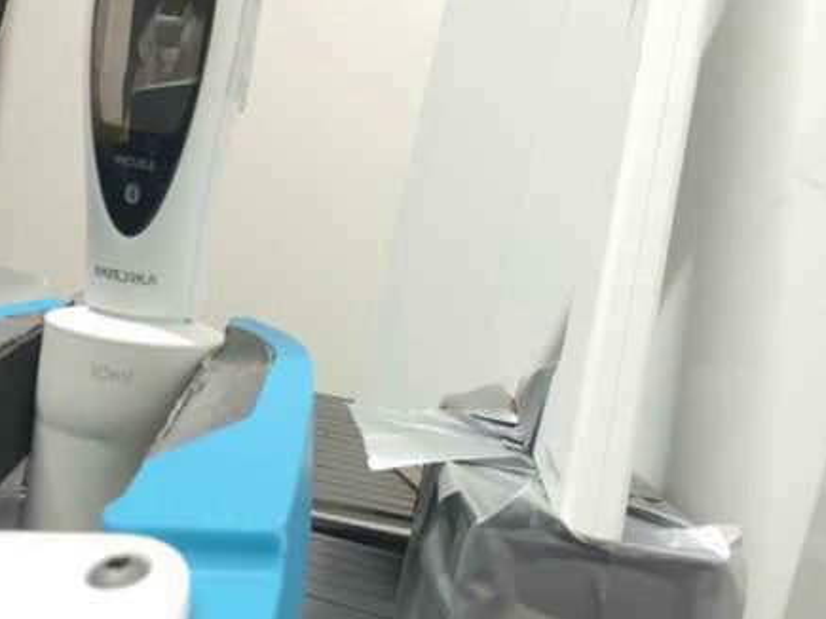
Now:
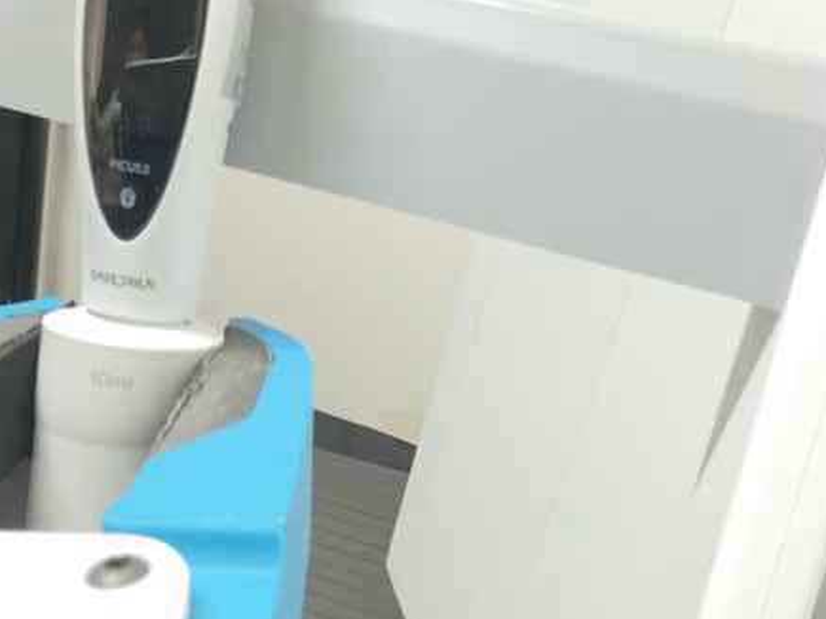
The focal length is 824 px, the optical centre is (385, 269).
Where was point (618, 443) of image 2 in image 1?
[558, 151]
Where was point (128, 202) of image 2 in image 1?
moved
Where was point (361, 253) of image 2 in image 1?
[278, 265]
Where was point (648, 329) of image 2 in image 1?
[572, 66]
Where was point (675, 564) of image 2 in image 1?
[621, 59]
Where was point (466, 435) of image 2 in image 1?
[426, 249]
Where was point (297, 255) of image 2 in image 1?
[216, 271]
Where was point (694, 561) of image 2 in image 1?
[634, 38]
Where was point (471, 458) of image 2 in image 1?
[433, 261]
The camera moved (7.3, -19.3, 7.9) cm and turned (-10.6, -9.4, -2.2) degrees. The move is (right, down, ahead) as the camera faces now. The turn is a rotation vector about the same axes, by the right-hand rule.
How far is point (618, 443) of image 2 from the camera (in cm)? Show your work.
In image 1: (558, 151)
Lens distortion: small
Without the rotation = (558, 151) rotated by (10.6, 9.4, 2.2) degrees = (726, -11)
Disparity in y = -11 - 443 = -454 px
Pixels from centre = -11 - 269 = -280 px
Depth = (focal length × move down - pixels from centre × move ahead) / disparity = (824 × (-19.3) - (-280) × 7.9) / (-454) = (-15903.2 - (-2212)) / (-454) = -13691.2 / (-454) = 30.2 cm
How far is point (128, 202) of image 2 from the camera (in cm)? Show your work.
In image 1: it moved, so can't triangulate
Depth ≈ 11.6 cm
